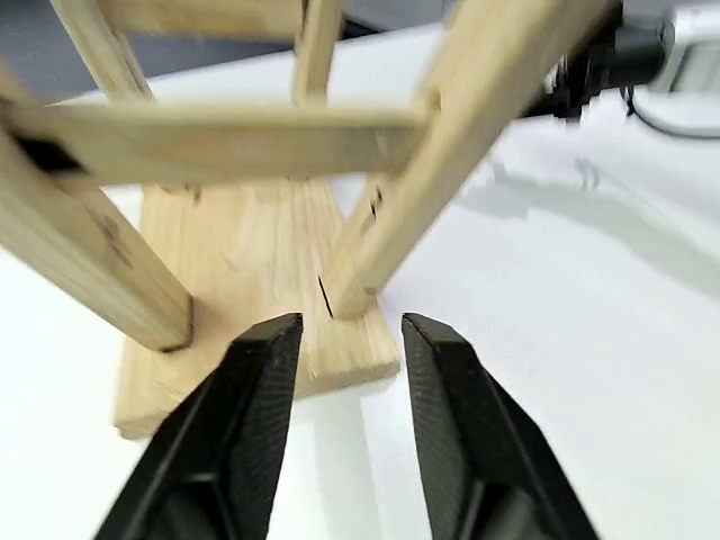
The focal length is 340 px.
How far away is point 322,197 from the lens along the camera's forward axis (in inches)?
10.93

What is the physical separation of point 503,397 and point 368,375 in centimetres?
13.1

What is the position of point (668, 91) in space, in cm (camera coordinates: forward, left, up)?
(26.5, -24.3, 16.0)

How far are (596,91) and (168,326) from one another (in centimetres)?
34.4

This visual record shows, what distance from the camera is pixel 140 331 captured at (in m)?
0.160

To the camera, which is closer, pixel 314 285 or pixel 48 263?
pixel 48 263

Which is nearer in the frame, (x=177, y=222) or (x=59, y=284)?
(x=59, y=284)

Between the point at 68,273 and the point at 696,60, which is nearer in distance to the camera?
the point at 68,273

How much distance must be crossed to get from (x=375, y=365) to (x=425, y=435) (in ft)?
0.378

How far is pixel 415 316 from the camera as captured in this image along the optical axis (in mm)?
95

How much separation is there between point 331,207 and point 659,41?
0.881 ft

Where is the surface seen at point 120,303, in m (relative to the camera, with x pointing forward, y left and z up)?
(0.138, 0.096, -0.003)

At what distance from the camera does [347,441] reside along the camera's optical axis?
0.568 ft

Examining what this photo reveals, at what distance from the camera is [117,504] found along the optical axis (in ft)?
0.183

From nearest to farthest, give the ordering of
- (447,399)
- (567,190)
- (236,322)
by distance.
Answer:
(447,399) < (236,322) < (567,190)

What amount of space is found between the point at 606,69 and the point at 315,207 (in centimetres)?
24.3

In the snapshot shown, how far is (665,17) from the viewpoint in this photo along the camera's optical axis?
24.1 centimetres

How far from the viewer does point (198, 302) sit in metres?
0.205

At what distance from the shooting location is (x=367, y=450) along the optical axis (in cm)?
17.1

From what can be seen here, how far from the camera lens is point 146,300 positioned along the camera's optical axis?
149 mm

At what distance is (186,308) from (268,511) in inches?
5.84

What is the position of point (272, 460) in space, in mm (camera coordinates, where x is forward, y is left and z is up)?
(73, 19, -35)

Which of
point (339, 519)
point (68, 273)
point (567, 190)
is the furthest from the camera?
point (567, 190)
